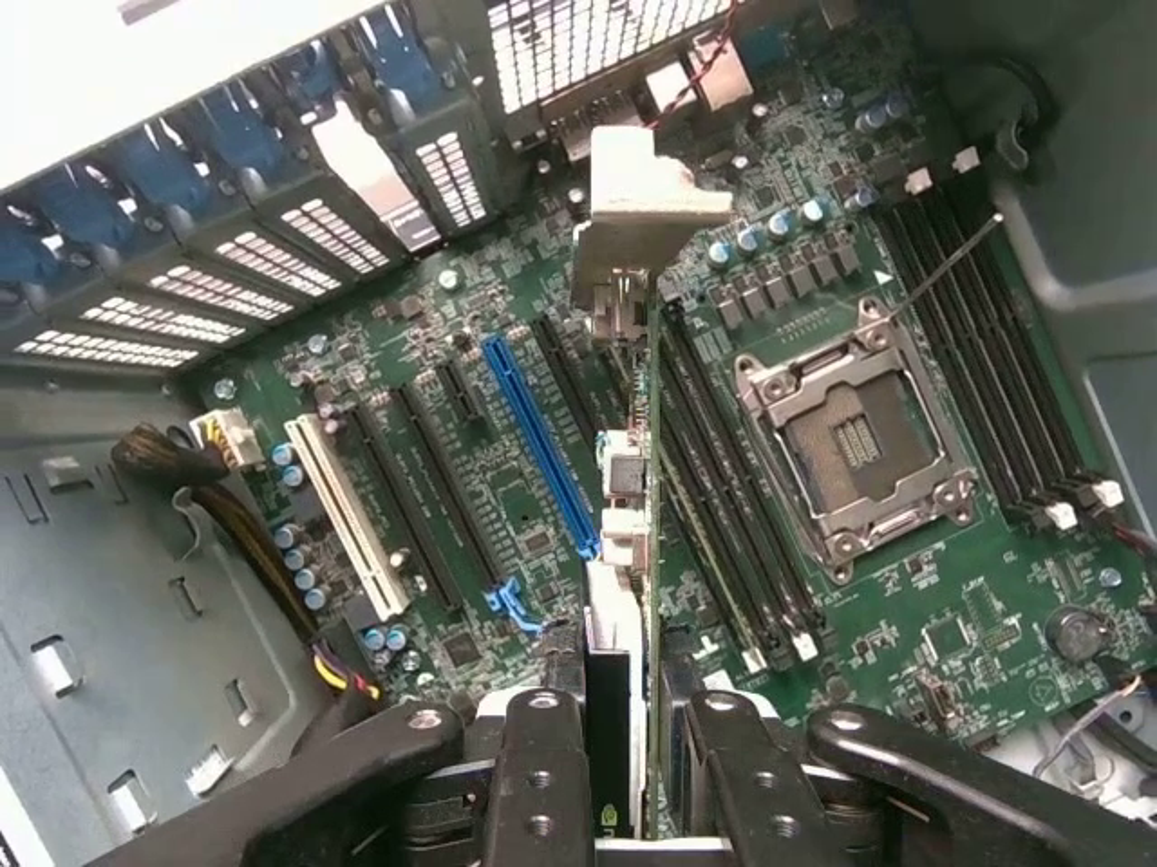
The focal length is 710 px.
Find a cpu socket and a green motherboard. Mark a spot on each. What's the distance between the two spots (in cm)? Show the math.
Cpu socket: pixel (865, 452), depth ≈ 28.9 cm
Green motherboard: pixel (930, 624), depth ≈ 29.5 cm
Difference in the image plane ≈ 7.8 cm
Depth difference = 29.5 - 28.9 = 0.6 cm
Total distance = sqrt(difference in the image plane^2 + depth difference^2) = sqrt(7.8^2 + 0.6^2) = 7.8 cm
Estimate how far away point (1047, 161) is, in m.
0.258
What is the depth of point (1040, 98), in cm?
24.4
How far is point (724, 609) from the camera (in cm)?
28.3
